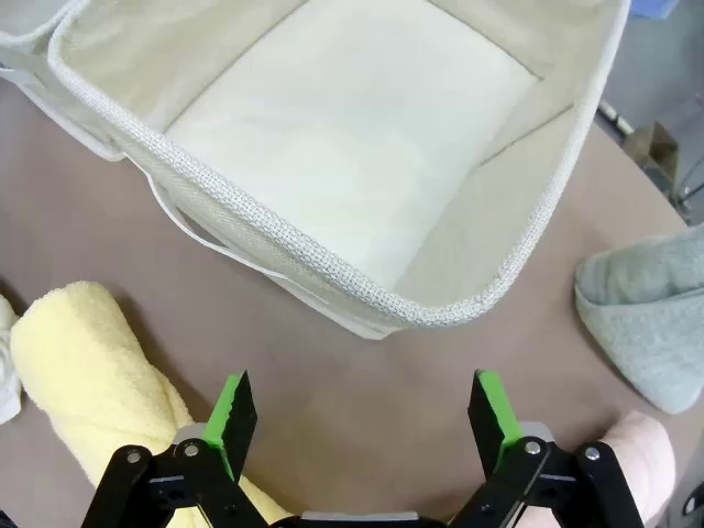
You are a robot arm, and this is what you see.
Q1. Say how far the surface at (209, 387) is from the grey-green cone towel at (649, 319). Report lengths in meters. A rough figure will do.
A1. About 0.28 meters

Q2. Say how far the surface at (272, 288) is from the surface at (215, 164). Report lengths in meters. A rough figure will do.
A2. About 0.09 meters

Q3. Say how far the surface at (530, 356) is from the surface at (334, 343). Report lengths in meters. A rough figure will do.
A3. About 0.14 meters

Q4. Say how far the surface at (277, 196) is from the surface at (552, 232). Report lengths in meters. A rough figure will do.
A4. About 0.21 meters

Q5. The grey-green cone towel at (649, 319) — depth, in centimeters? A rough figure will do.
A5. About 20 centimeters

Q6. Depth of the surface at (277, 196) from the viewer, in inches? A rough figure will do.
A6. About 10 inches

